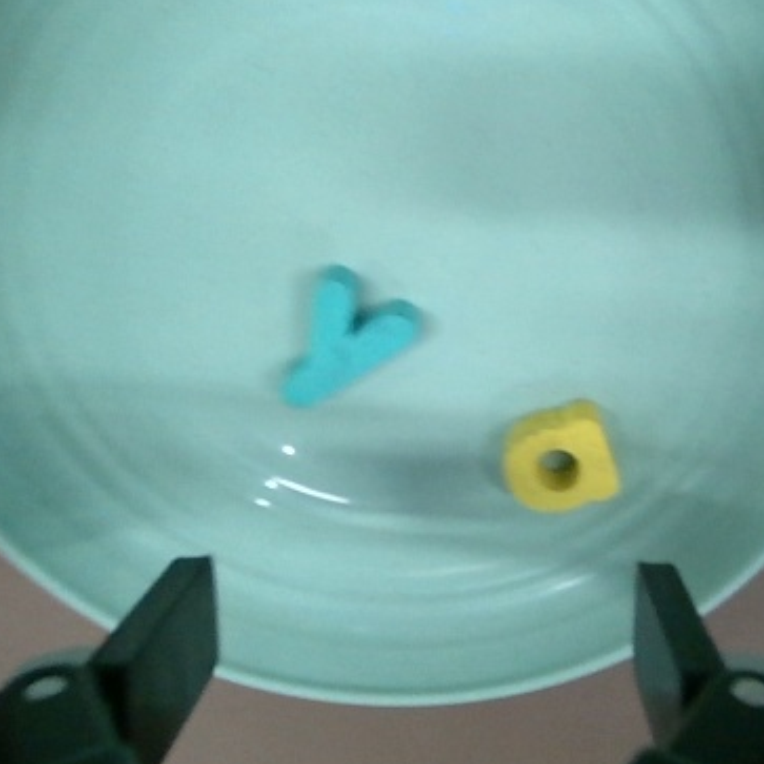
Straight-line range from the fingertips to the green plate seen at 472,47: 107mm.
